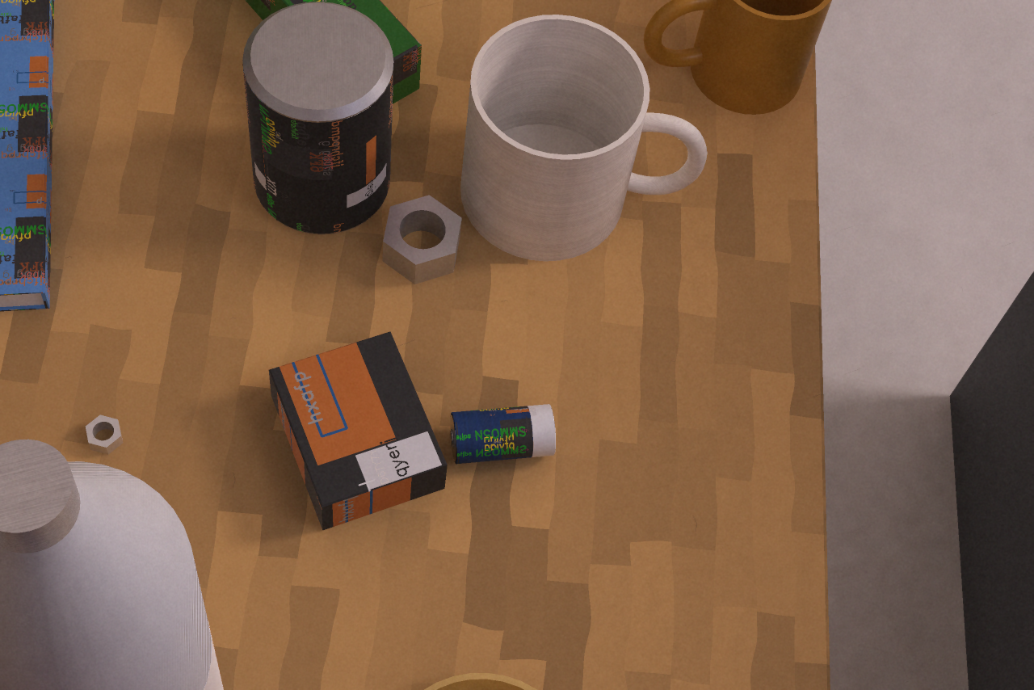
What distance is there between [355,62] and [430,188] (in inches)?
4.62

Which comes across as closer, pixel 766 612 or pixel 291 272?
pixel 766 612

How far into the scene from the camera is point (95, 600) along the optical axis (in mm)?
530

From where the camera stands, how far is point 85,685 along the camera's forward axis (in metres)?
0.544

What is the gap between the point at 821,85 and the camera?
72.18 inches

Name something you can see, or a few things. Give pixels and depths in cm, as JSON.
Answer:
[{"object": "box", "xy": [357, 430], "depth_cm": 82.7}]

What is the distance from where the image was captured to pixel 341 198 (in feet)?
2.895

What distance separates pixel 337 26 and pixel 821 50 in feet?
3.640

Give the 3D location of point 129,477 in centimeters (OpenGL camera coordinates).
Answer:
(-13.3, -4.5, -58.2)

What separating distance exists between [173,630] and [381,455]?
0.269 metres

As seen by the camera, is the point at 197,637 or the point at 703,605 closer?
the point at 197,637

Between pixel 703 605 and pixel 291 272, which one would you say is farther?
pixel 291 272

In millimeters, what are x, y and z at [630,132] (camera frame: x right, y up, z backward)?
(56, 105, -845)

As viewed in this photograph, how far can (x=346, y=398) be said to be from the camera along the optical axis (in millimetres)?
835

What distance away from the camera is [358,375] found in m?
0.841

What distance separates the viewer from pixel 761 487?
2.833ft

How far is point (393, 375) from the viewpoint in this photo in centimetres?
84.3

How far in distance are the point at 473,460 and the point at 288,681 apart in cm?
14.0
